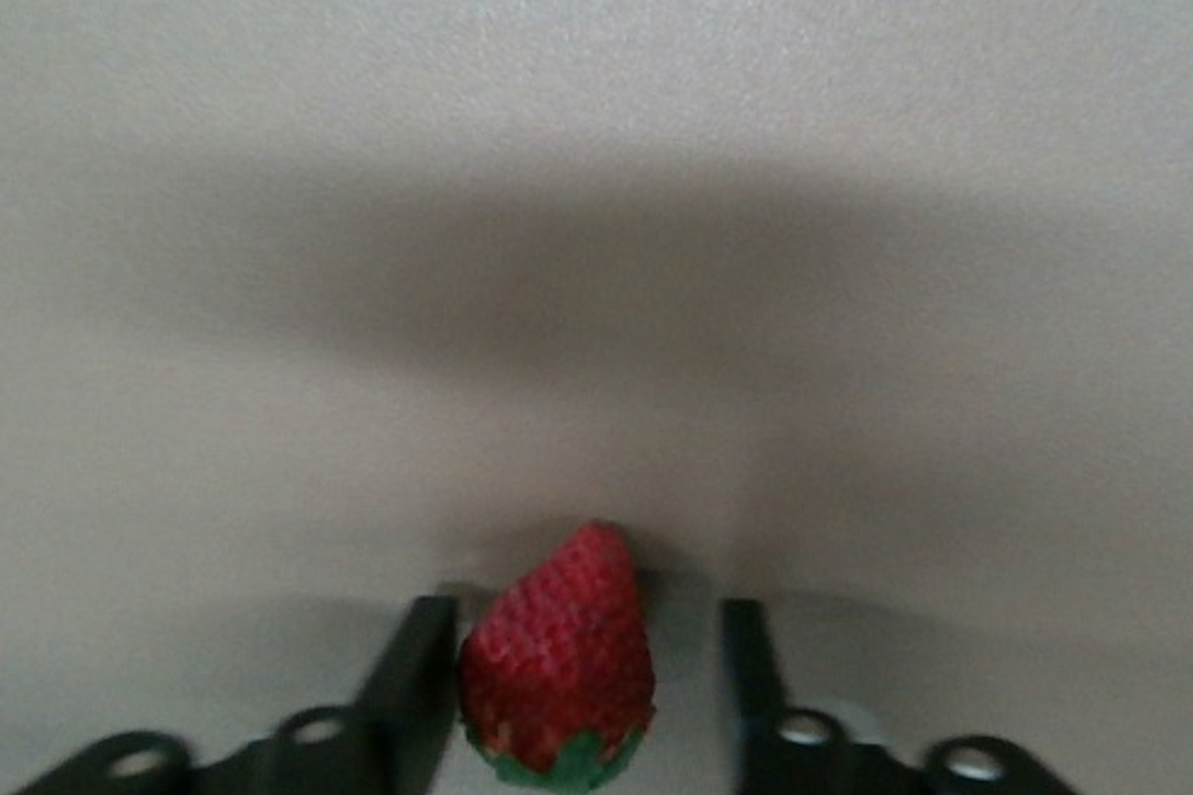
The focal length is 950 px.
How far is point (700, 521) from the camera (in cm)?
15.4
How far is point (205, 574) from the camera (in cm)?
15.5
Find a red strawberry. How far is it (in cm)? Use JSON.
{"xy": [552, 662], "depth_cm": 13.0}
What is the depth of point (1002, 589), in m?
0.159
